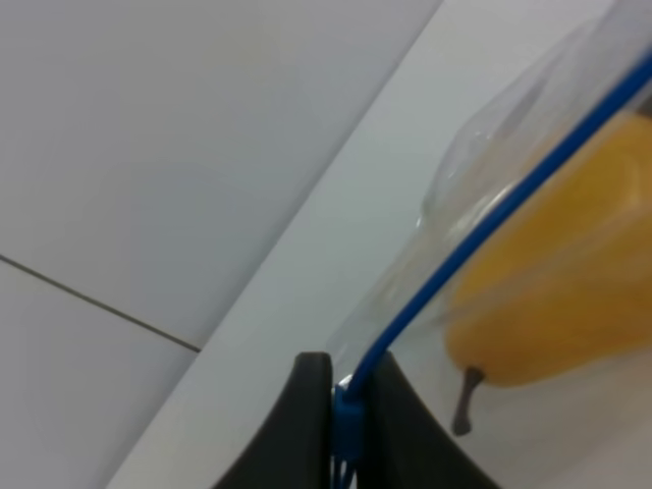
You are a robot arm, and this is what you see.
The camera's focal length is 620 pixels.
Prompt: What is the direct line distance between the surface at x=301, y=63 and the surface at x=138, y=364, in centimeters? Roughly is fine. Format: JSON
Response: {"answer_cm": 27}

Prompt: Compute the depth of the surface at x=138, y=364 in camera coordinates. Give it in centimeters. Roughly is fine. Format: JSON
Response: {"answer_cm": 49}

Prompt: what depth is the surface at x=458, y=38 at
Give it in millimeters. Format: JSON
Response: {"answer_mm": 433}

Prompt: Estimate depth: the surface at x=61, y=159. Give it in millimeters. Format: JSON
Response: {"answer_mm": 435}

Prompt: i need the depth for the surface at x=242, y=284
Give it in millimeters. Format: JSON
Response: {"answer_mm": 499}

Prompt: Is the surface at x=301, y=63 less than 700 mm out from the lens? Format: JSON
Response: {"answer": true}

